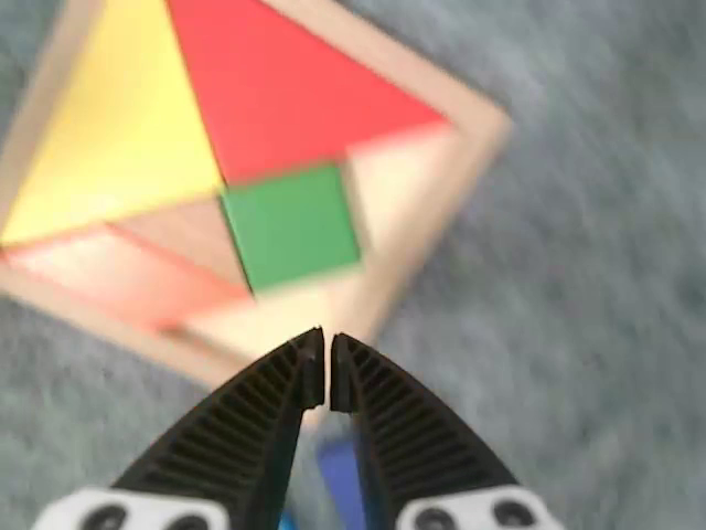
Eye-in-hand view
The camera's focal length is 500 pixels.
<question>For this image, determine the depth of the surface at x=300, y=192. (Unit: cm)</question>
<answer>Looks like 15.0 cm.</answer>
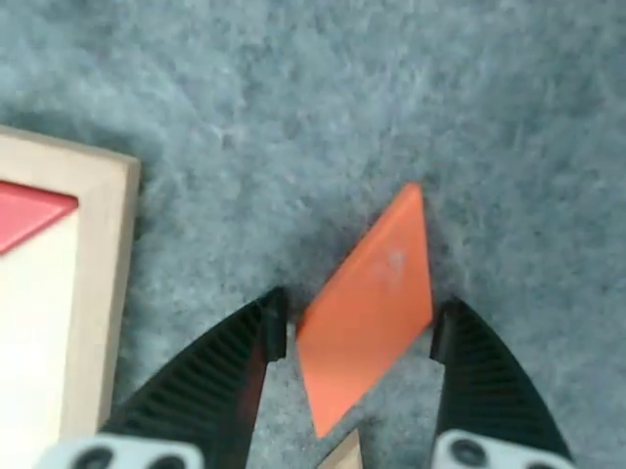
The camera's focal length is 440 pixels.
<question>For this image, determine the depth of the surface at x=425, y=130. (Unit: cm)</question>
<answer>Looks like 10.3 cm.</answer>
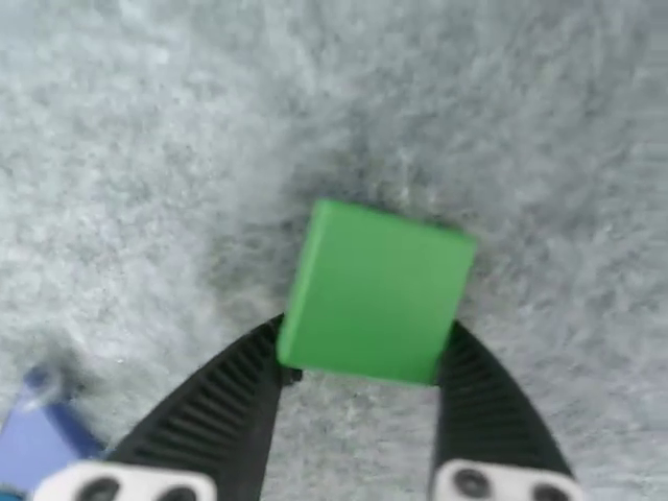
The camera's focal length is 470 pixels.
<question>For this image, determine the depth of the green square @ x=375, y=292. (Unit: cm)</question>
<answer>Looks like 9.7 cm.</answer>
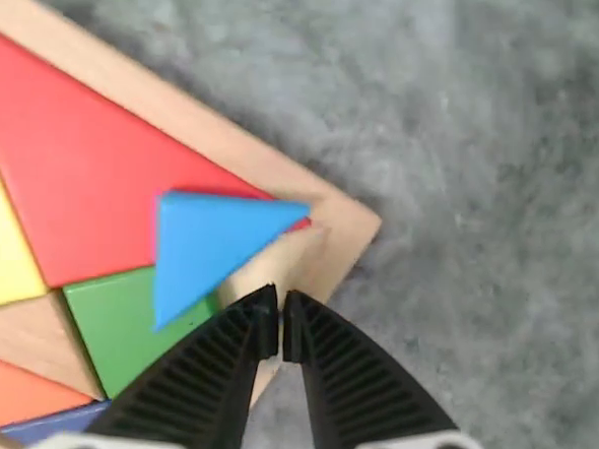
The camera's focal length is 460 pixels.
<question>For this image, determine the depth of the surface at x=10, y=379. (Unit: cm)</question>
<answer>Looks like 12.8 cm.</answer>
